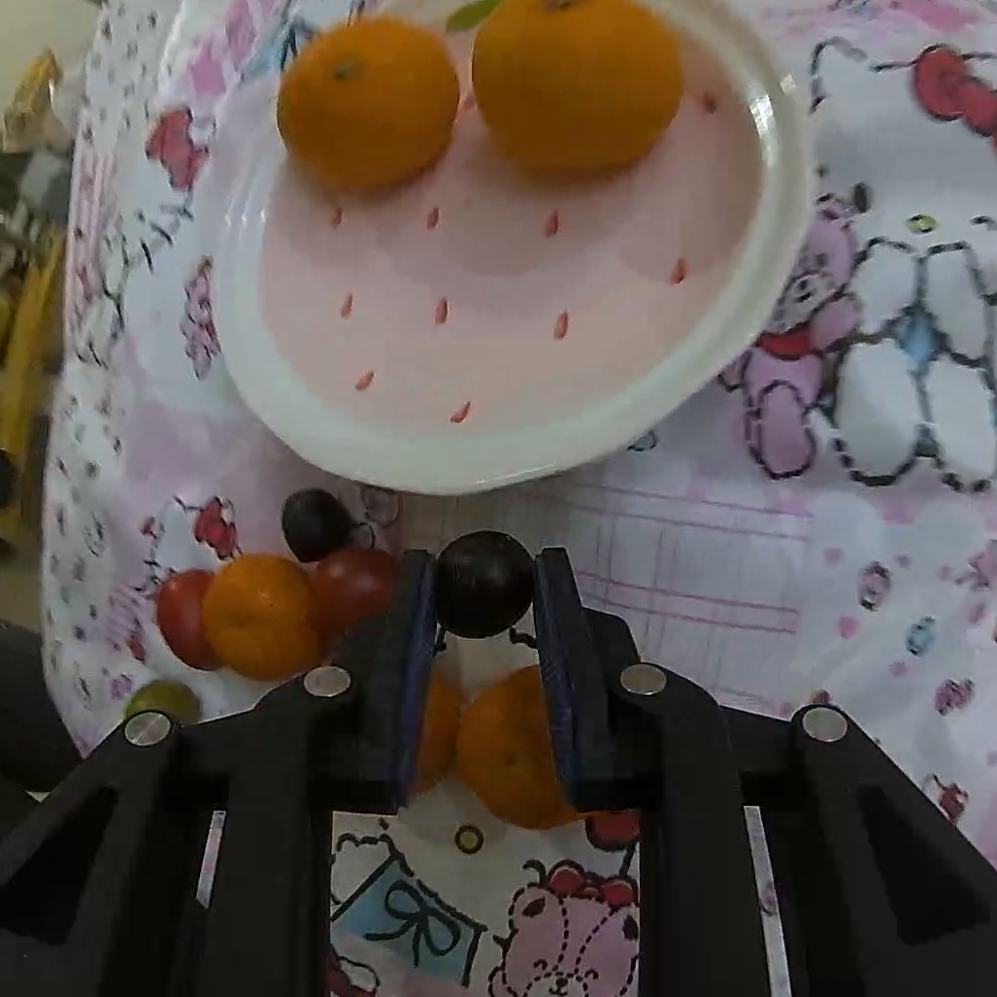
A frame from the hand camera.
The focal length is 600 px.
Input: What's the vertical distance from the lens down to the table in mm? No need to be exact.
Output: 147mm
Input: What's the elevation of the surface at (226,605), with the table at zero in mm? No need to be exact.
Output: 34mm
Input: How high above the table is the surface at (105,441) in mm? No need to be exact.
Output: 34mm
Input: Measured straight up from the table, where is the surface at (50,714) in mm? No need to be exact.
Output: 40mm
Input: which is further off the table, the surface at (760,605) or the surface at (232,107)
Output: the surface at (232,107)
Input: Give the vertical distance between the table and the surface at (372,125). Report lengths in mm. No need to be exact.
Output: 39mm
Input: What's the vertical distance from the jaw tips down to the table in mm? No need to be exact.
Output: 31mm
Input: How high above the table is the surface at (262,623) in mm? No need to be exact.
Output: 29mm
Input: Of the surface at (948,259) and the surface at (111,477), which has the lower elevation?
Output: the surface at (948,259)
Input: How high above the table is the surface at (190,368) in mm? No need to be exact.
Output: 19mm
